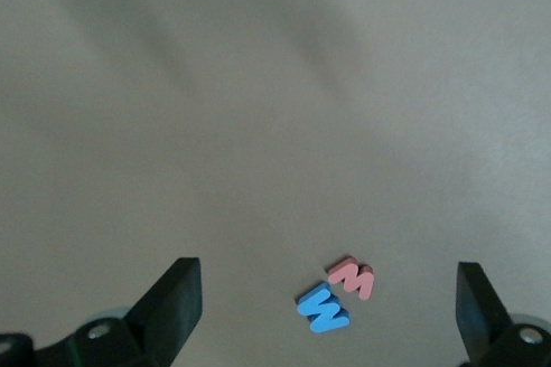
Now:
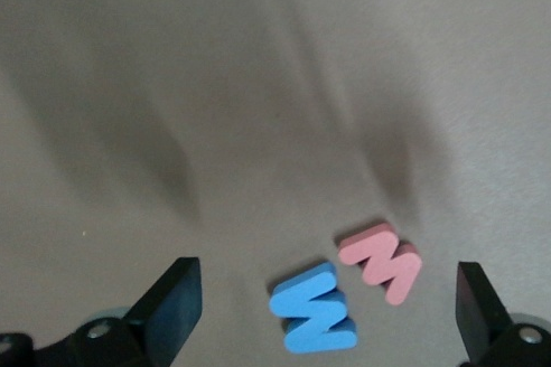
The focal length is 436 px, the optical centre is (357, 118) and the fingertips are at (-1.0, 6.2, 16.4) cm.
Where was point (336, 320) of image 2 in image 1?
[335, 312]
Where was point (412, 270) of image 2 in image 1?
[369, 281]
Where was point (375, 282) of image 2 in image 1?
[351, 290]
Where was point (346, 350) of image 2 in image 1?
[345, 327]
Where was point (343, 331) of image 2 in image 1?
[341, 317]
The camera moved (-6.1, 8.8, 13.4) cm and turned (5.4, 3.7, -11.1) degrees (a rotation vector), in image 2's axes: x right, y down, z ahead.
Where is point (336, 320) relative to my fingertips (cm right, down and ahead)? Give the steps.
Same point in image 1: (335, 312)
Lens distortion: small
Without the rotation = (335, 312) rotated by (-5.4, -3.7, 11.1) degrees = (262, 354)
Parallax in x = 262 - 336 = -74 px
Pixels from centre = 262 - 357 = -95 px
Depth = (focal length · move right - pixels from centre · move ahead) / parallax = (436 · (-6.1) - (-95) · 13.4) / (-74) = (-2659.6 - (-1273)) / (-74) = -1386.6 / (-74) = 18.7 cm
Right of the camera = (x - centre x) · depth / focal length = (336 - 357) · 18.7 / 436 = -0.9 cm
Down from the camera = (y - centre y) · depth / focal length = (320 - 118) · 18.7 / 436 = 8.7 cm
From the fingertips = (right, down, depth) - fingertips = (-0.9, 8.7, 18.7) - (-1.0, 6.2, 16.4) = (0.1, 2.5, 2.3) cm
Between the fingers? no
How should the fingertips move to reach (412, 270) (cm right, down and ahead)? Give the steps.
Same point in image 1: (369, 281)
Lens distortion: small
Without the rotation = (369, 281) rotated by (-5.4, -3.7, 11.1) degrees = (304, 326)
Parallax in x = 304 - 412 = -108 px
Pixels from centre = 304 - 357 = -53 px
Depth = (focal length · move right - pixels from centre · move ahead) / parallax = (436 · (-6.1) - (-53) · 13.4) / (-108) = (-2659.6 - (-710.2)) / (-108) = -1949.4 / (-108) = 18.1 cm
Right of the camera = (x - centre x) · depth / focal length = (412 - 357) · 18.1 / 436 = 2.3 cm
Down from the camera = (y - centre y) · depth / focal length = (270 - 118) · 18.1 / 436 = 6.3 cm
From the fingertips = (right, down, depth) - fingertips = (2.3, 6.3, 18.1) - (-1.0, 6.2, 16.4) = (3.3, 0.1, 1.7) cm
Between the fingers? no
